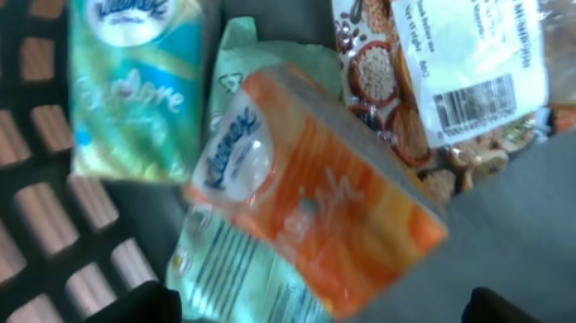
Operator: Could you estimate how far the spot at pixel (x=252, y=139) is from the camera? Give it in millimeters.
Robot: Looks like 124 mm.
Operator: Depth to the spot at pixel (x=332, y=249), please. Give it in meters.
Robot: About 0.12 m.
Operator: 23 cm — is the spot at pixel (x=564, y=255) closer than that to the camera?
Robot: Yes
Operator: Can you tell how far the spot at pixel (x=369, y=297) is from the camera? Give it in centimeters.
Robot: Roughly 13 cm.
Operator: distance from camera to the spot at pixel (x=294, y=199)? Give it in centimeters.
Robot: 12 cm, roughly.
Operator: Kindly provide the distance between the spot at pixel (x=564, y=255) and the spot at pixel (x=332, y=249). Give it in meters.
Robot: They're about 0.11 m apart.
